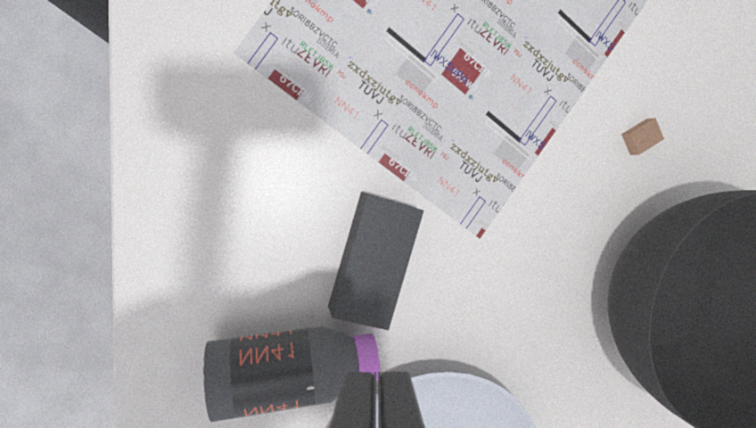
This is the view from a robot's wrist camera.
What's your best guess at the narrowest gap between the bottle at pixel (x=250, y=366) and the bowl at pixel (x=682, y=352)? 0.163 m
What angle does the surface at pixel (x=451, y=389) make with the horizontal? 38 deg
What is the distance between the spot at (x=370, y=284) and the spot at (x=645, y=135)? 0.235 m
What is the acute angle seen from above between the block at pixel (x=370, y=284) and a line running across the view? 73 deg
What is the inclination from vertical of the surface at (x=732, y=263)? 45 deg
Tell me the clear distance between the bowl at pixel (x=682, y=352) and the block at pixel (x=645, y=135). 0.045 m
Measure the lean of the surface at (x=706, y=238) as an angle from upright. 46 deg
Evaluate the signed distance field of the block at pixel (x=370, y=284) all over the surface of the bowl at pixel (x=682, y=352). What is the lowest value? 0.143 m
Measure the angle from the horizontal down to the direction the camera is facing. 77 deg
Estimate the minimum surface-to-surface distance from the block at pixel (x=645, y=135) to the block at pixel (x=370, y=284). 0.172 m
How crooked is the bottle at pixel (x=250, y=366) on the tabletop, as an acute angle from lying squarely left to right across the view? 4 deg
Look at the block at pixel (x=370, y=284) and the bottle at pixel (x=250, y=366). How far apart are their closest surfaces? 0.006 m
